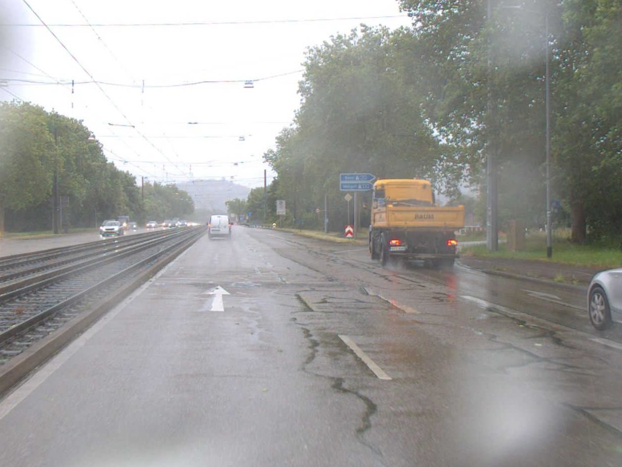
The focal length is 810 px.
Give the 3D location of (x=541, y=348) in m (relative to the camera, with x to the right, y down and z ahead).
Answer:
(2.82, 1.34, 10.14)

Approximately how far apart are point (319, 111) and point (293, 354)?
56.7 m

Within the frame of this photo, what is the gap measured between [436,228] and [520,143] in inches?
477

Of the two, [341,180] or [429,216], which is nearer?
[429,216]

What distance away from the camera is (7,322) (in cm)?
1334

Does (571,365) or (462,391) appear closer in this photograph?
(462,391)

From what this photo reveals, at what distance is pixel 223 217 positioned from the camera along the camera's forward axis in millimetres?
59784

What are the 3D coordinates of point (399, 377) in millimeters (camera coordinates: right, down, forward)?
(878, 1357, 8119)

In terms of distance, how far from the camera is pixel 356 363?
8853 millimetres

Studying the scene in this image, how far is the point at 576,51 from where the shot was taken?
1305 inches

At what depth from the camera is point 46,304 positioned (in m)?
16.3

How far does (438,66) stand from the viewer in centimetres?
4739

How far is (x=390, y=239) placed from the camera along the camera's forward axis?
87.3ft

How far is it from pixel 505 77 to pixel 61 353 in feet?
88.9

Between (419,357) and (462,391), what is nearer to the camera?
(462,391)

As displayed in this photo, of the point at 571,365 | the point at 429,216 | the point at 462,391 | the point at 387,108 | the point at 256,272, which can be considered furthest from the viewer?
the point at 387,108

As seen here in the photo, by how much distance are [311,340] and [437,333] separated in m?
1.96

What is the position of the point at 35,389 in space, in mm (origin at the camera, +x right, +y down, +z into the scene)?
(-2518, 1354, 7258)

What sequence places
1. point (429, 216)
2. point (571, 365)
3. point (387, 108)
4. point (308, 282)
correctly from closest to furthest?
point (571, 365), point (308, 282), point (429, 216), point (387, 108)

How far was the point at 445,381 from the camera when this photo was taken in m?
7.95

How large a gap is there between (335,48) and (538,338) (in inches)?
2293

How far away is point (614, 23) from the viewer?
76.2ft

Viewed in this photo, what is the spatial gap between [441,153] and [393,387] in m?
60.5
